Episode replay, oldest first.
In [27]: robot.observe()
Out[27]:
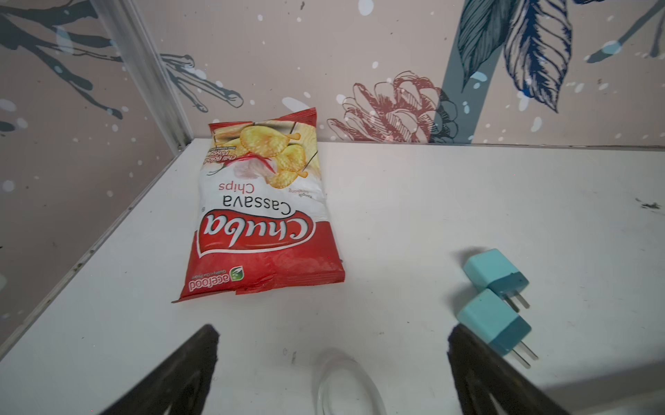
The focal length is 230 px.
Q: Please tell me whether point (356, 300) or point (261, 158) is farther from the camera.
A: point (261, 158)
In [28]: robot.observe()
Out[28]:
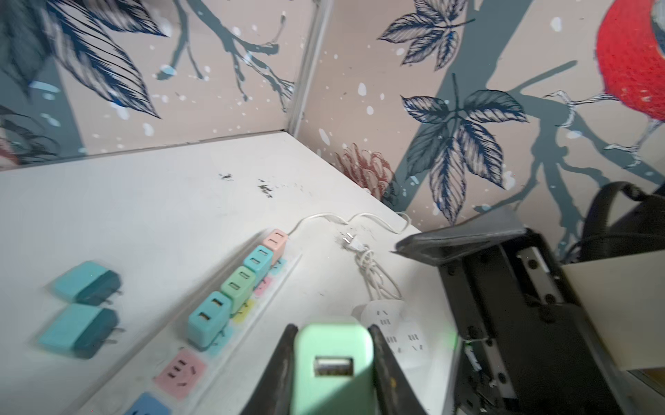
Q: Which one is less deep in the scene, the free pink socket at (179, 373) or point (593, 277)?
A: point (593, 277)
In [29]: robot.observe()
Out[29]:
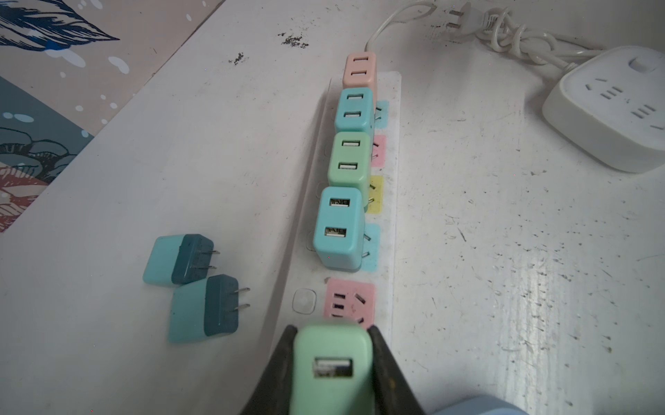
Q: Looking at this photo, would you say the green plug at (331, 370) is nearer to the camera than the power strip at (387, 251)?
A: yes
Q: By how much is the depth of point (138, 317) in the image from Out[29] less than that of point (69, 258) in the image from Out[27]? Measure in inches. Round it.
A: 5 inches
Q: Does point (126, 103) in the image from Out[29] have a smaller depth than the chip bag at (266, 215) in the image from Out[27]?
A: no
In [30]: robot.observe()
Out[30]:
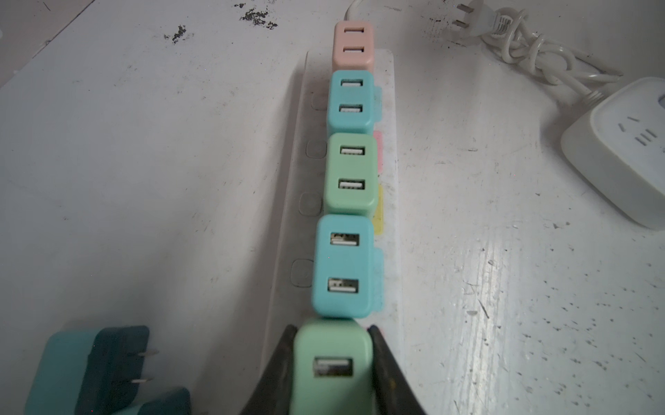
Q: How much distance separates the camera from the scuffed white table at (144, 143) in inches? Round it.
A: 9 inches
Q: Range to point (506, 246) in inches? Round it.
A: 7 inches
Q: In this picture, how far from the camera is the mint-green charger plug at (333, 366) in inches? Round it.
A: 3 inches
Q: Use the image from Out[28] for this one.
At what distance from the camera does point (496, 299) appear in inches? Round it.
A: 6 inches
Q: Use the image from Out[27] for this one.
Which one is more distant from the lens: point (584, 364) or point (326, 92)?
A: point (326, 92)
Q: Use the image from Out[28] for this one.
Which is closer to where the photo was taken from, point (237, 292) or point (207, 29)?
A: point (237, 292)
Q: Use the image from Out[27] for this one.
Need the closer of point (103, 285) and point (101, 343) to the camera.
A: point (101, 343)
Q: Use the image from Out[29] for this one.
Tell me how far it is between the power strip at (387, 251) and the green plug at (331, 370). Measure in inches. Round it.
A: 4 inches
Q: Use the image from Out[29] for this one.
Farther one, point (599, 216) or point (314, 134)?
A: point (314, 134)
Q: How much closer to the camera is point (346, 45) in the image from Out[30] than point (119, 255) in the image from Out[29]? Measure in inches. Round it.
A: 4 inches
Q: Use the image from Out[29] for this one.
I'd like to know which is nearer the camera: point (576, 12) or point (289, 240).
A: point (289, 240)
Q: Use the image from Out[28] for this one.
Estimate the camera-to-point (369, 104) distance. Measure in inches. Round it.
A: 27 inches
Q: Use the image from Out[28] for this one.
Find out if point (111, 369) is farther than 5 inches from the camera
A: yes
